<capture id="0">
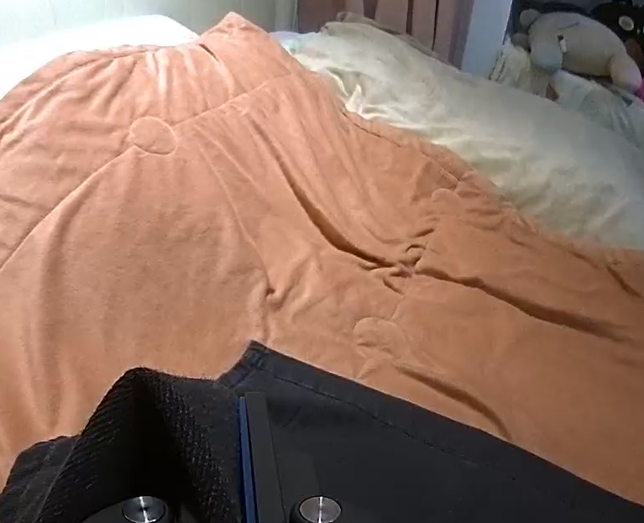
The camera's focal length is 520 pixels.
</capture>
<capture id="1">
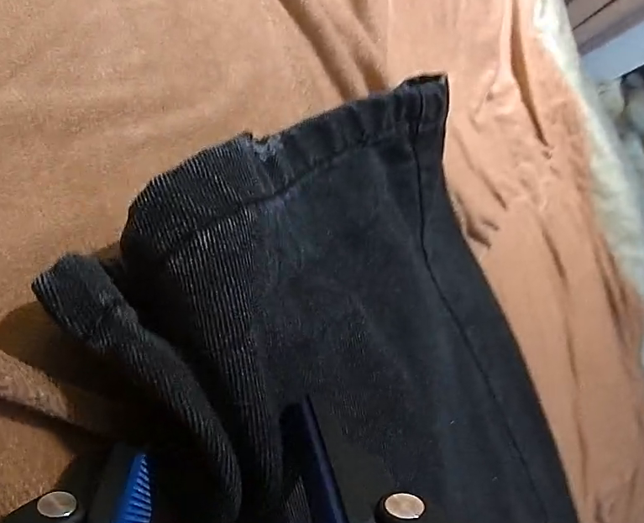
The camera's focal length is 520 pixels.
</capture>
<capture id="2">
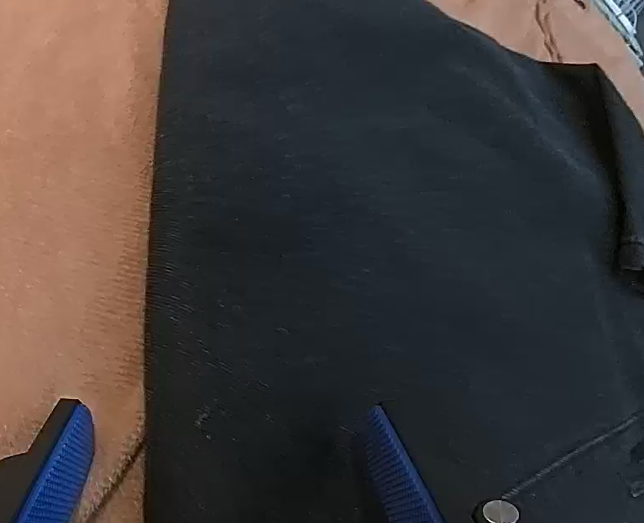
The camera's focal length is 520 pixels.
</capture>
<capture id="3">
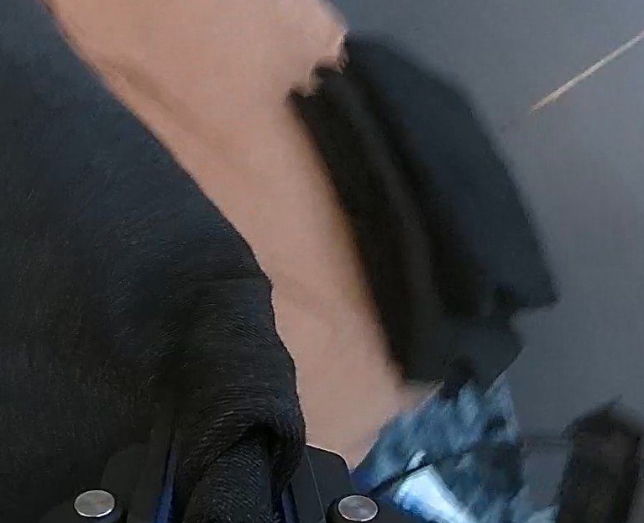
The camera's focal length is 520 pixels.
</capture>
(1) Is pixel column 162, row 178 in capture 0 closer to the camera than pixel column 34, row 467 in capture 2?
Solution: no
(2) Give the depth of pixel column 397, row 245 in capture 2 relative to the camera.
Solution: 16.9 centimeters
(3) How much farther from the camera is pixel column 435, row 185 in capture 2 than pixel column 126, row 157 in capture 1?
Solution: 6.2 centimeters
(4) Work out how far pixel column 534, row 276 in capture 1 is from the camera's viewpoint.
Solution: 44.3 centimeters
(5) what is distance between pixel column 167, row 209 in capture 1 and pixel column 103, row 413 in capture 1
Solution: 4.5 centimeters
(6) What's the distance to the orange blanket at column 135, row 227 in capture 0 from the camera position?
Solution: 44.7 centimeters
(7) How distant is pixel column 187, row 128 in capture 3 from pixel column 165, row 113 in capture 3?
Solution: 2.0 centimeters
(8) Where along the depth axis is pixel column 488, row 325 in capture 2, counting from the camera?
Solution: 18.3 centimeters
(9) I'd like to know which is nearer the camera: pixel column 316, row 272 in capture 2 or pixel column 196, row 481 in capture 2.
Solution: pixel column 196, row 481 in capture 2
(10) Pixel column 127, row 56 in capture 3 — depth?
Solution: 34.8 centimeters
